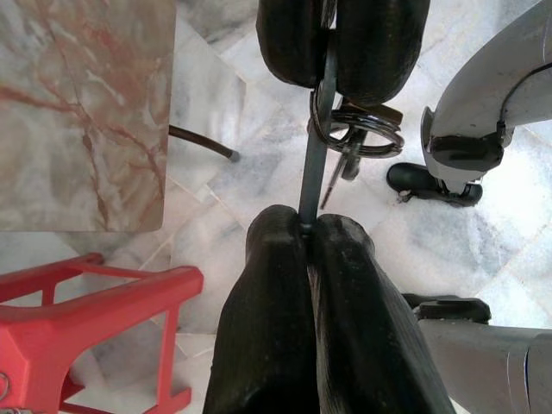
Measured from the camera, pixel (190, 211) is 87.9 centimetres away.
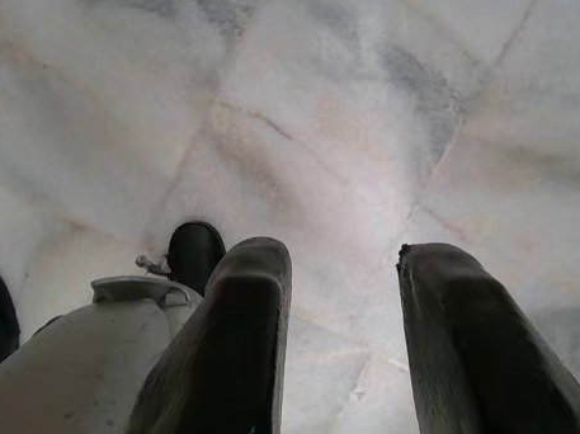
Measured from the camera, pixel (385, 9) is 61.6 centimetres away.
